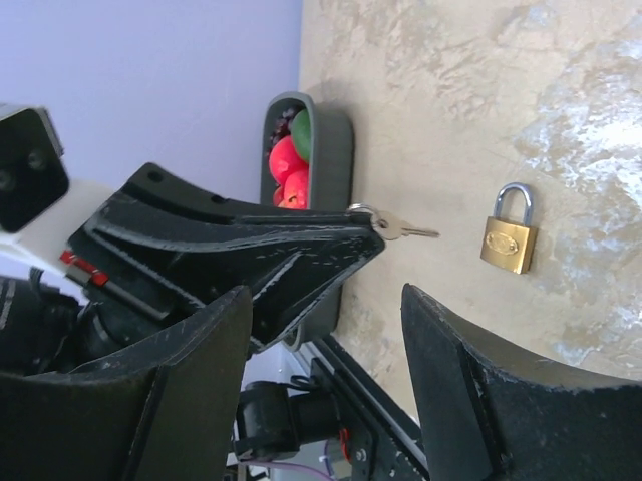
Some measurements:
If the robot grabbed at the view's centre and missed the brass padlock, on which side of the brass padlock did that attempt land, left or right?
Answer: left
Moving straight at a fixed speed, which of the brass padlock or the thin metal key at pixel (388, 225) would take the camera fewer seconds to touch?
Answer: the thin metal key
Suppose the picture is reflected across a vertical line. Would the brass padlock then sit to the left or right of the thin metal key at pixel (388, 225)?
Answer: left
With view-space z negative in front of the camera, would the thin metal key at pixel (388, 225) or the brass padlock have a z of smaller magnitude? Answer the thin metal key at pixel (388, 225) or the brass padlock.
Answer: the thin metal key
